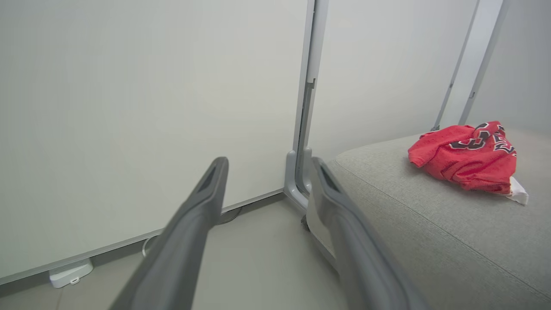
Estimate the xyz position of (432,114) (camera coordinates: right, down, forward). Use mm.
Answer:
(988, -215, 1303)

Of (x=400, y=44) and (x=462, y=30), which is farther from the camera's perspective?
(x=462, y=30)

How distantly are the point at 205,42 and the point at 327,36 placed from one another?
15.63 inches

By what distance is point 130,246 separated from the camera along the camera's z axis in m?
0.663

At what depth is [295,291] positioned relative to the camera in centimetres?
56.6

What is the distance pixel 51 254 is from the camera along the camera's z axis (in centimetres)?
49.5

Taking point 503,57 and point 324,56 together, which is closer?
point 324,56

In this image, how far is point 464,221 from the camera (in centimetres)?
32.8

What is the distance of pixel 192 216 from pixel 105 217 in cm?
64.5

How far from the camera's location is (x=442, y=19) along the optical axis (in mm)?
958

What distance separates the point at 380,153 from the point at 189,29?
1.810ft

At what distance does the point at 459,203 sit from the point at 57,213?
849 millimetres

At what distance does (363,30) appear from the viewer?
2.450ft

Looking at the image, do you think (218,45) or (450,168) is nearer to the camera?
(450,168)

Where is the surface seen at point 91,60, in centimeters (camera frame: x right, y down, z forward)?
(-37.2, -17.9, 40.8)

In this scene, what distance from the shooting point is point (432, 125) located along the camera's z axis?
53.61 inches

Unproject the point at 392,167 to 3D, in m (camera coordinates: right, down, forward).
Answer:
(0.262, 0.042, 0.470)

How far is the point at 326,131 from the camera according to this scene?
34.02 inches

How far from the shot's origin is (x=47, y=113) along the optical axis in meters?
0.401

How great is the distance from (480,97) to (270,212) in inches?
49.71

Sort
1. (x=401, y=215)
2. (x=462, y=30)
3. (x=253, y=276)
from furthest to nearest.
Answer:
(x=462, y=30) → (x=253, y=276) → (x=401, y=215)

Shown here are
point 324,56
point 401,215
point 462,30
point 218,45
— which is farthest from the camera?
point 462,30

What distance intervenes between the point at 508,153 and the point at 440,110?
117.3 cm
